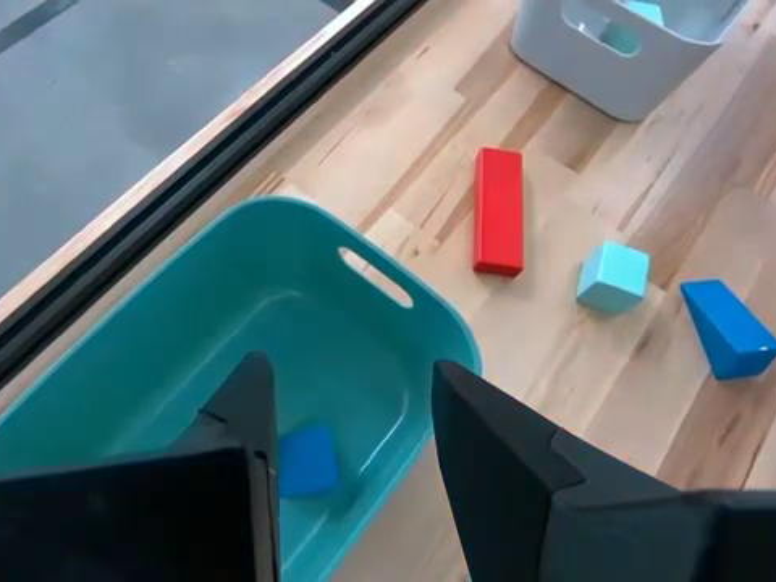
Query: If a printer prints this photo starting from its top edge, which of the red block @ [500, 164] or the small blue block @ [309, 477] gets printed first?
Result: the red block
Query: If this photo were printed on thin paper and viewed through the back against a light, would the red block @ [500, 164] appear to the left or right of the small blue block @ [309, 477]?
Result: left
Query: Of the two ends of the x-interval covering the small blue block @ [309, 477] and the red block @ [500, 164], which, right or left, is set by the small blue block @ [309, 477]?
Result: left
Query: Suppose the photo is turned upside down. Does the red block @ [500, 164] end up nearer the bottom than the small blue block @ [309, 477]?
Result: yes
